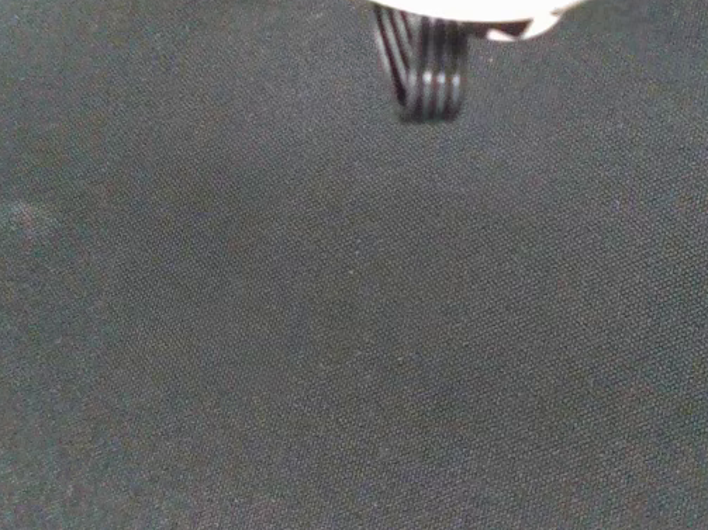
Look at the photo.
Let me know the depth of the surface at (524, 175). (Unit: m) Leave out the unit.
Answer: 0.181
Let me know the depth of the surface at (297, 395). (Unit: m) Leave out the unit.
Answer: 0.178
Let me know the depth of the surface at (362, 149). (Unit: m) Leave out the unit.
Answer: 0.189
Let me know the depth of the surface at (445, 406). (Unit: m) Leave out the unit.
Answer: 0.173
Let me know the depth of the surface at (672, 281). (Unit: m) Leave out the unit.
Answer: 0.171
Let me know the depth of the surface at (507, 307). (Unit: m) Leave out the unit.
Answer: 0.175
